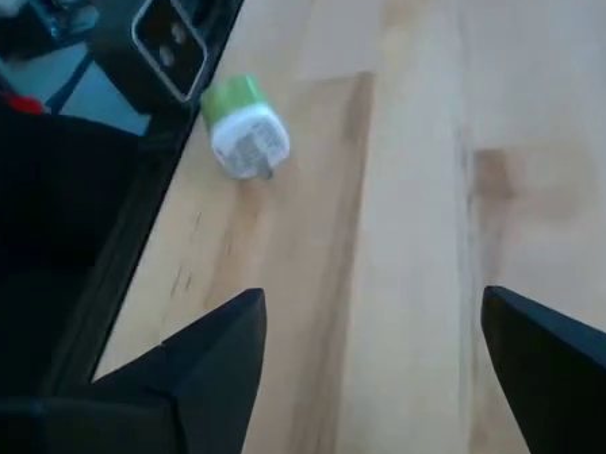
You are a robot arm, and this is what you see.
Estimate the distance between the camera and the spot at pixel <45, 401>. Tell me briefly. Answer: The spot at pixel <45, 401> sits about 3.9 cm away.
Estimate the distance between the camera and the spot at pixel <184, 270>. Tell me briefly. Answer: The spot at pixel <184, 270> sits about 18.6 cm away.
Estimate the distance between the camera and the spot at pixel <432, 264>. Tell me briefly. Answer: The spot at pixel <432, 264> sits about 15.3 cm away.
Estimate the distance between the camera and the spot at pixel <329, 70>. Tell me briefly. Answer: The spot at pixel <329, 70> sits about 23.0 cm away.
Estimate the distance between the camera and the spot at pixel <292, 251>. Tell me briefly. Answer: The spot at pixel <292, 251> sits about 17.4 cm away.
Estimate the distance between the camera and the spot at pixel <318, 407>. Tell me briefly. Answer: The spot at pixel <318, 407> sits about 13.9 cm away.
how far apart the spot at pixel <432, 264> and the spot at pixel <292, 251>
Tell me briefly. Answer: I'd say 5.4 cm.
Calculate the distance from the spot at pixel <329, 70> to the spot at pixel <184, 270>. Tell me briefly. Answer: 12.6 cm or so.
